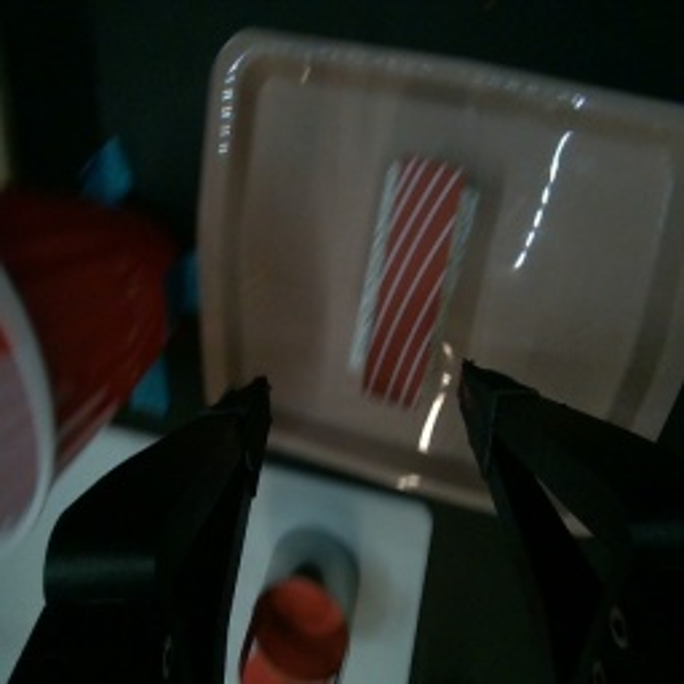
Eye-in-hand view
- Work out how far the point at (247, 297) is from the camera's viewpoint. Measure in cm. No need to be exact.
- Approximately 22 cm.
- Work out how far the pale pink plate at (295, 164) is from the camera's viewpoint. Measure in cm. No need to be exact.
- Approximately 20 cm.
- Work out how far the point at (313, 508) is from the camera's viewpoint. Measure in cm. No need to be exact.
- Approximately 25 cm.
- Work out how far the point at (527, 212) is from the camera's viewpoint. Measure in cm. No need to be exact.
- Approximately 19 cm.
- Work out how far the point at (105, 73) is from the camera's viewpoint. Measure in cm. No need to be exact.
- Approximately 21 cm.
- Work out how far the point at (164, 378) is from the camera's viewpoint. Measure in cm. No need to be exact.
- Approximately 24 cm.
